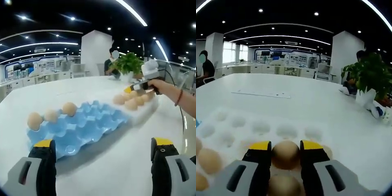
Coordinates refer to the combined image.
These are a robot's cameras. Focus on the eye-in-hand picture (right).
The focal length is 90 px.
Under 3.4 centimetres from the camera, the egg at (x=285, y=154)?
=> nope
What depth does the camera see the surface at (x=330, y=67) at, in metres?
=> 2.70
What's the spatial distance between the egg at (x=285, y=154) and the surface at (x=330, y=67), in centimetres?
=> 313
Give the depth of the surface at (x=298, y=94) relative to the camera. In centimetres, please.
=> 43
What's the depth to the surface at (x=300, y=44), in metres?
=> 5.38
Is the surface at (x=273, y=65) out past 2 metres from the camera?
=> yep
